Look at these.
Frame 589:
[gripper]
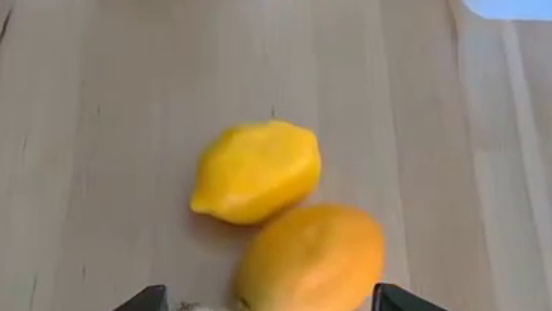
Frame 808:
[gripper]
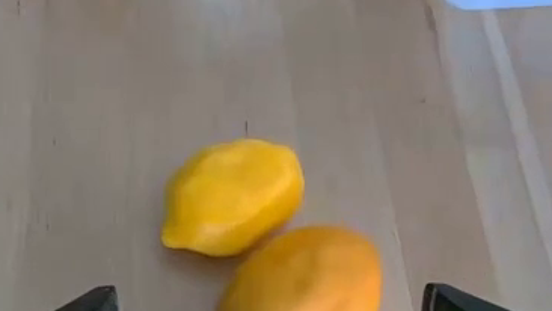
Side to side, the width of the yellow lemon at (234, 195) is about 6.3 cm.
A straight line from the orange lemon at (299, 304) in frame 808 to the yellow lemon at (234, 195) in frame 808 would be 5.3 cm long.
